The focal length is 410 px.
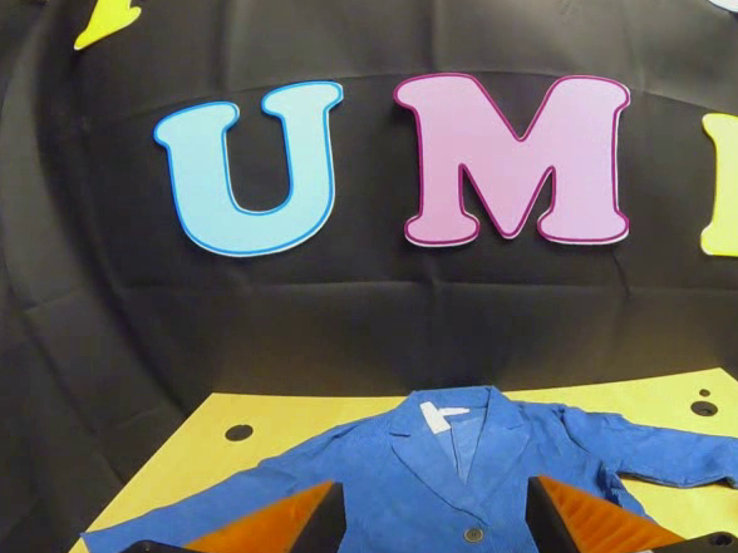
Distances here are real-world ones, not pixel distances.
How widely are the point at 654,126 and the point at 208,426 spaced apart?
0.902 m

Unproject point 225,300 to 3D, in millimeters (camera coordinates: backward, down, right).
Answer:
(-651, 40, -245)

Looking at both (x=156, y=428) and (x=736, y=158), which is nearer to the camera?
(x=736, y=158)

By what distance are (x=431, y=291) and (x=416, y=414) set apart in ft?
0.678

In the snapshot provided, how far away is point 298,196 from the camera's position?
1.826 ft

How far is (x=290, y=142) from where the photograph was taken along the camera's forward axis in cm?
52.7

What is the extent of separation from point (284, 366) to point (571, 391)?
500mm

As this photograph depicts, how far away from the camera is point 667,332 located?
530 millimetres

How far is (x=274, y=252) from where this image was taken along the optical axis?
59.6 centimetres

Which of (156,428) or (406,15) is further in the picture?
(156,428)

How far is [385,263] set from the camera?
0.581 m

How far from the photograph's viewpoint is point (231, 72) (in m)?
0.498

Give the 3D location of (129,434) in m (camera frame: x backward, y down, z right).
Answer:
(-0.751, 0.389, -0.580)

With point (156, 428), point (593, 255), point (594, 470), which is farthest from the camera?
point (156, 428)

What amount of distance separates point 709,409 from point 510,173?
520 millimetres

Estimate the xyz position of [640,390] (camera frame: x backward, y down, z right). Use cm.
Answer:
(-52.3, 20.6, 44.3)

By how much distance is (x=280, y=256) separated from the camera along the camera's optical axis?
60.1 cm

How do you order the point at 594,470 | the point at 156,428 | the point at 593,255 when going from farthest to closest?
the point at 156,428
the point at 593,255
the point at 594,470

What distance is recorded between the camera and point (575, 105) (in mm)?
441

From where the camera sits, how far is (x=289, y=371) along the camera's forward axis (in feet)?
2.261

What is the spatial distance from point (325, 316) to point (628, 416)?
1.653 feet

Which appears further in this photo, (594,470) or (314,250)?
(314,250)

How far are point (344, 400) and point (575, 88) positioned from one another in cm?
66.9
